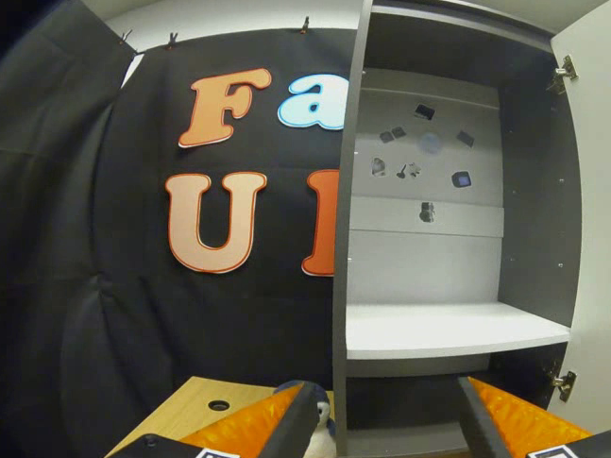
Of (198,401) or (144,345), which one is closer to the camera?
(198,401)

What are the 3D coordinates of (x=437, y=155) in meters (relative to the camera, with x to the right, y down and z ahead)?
(0.292, -0.198, 0.623)

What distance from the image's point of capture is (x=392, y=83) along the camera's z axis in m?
0.66

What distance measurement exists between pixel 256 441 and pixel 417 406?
1.586 ft

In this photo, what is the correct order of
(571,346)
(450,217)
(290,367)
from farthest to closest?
(290,367)
(450,217)
(571,346)

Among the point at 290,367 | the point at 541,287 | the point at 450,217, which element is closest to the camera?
the point at 541,287

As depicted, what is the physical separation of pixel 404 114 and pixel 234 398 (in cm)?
92.0

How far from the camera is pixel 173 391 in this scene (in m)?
0.84

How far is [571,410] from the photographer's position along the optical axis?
0.742 feet

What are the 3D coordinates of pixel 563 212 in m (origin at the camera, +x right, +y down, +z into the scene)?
(0.424, -0.041, 0.370)

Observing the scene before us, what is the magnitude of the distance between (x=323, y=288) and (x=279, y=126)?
53.5cm

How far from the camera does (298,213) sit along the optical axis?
2.617 ft

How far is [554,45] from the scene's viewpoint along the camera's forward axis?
321 millimetres

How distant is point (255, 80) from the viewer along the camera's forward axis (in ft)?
2.88

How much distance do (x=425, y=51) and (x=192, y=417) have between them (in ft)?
3.48

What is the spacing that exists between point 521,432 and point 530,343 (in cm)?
32.5

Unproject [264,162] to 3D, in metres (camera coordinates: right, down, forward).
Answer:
(-0.120, -0.209, 0.832)

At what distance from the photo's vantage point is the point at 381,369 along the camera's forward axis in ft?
1.86

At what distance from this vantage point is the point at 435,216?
60.5 cm

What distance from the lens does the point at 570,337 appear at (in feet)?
0.94

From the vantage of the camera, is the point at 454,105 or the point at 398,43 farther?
the point at 454,105

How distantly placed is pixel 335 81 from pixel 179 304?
0.89 metres

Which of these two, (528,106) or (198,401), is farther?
(198,401)
